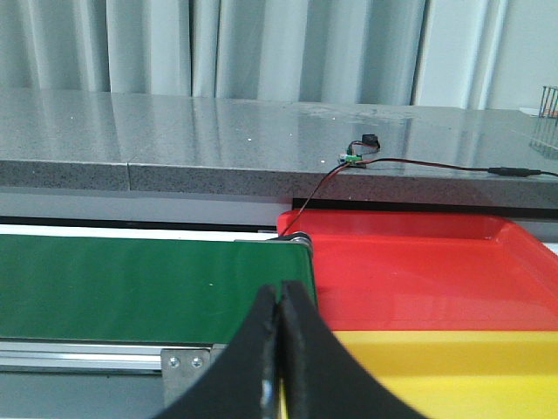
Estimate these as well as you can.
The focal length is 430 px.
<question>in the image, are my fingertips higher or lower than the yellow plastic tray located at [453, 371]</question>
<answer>higher</answer>
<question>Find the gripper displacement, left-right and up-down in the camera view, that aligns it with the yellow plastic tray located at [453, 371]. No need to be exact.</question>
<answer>right 14 centimetres, down 19 centimetres</answer>
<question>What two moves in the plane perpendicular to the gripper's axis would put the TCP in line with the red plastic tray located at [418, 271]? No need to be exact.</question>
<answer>right 17 centimetres, down 19 centimetres</answer>
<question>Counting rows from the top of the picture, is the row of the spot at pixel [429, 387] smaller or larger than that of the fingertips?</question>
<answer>larger</answer>
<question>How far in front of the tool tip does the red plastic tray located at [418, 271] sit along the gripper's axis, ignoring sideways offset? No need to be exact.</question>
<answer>around 36 centimetres</answer>
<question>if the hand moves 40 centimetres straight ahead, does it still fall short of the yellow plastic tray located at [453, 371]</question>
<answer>no</answer>
